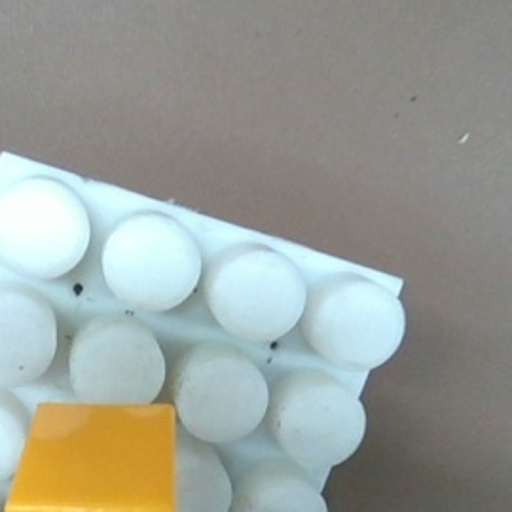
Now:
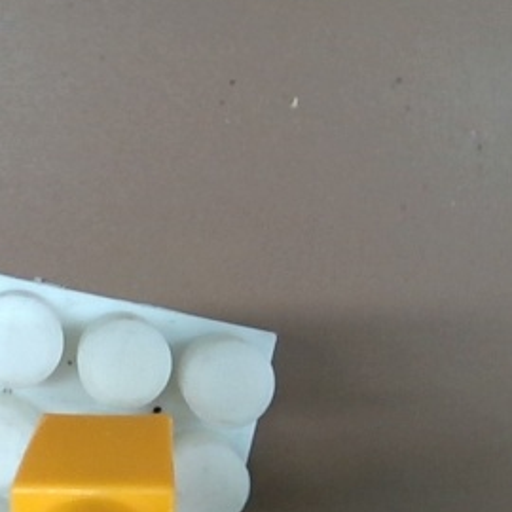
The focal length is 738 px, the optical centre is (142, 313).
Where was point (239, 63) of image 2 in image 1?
[426, 81]
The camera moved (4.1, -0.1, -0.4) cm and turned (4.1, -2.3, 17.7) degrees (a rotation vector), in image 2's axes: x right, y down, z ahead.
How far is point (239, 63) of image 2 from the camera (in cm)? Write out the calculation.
Same point in image 1: (426, 81)
Lens distortion: small
Corrected for the turn = (426, 81) rotated by (-4.1, 2.3, -17.7) degrees = (377, 56)
Parallax in x = 377 - 239 = 138 px
Pixels from centre = 377 - 142 = 235 px
Depth = (focal length · move right - pixels from centre · move ahead) / parallax = (738 · 4.1 - 235 · (-0.4)) / 138 = (3025.8 - (-94)) / 138 = 3119.8 / 138 = 22.6 cm
